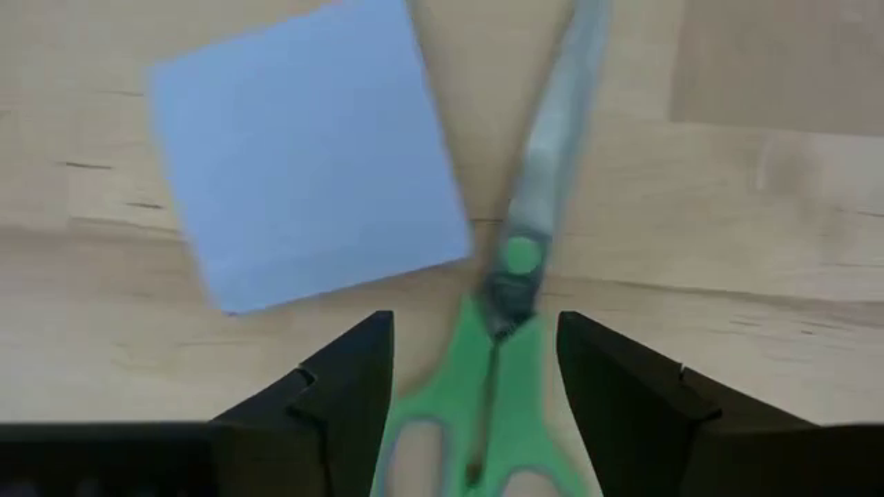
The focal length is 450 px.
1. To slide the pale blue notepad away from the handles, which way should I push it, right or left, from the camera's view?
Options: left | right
left
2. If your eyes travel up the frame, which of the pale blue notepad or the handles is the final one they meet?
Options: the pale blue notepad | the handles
the pale blue notepad
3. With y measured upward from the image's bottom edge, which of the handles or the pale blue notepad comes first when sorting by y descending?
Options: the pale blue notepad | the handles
the pale blue notepad
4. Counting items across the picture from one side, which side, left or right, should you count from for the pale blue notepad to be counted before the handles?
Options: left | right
left
